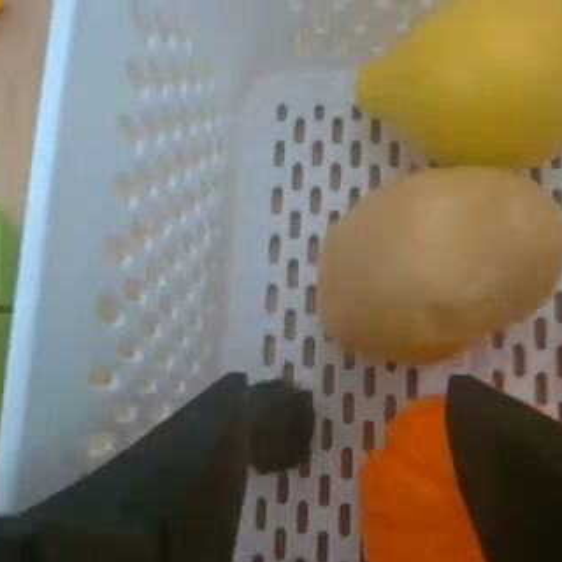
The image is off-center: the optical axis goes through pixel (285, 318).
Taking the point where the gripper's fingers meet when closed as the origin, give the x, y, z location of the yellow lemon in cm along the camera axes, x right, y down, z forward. [3.7, -7.1, 1.8]
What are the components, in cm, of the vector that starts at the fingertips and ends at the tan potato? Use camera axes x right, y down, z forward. [2.4, -2.9, 1.3]
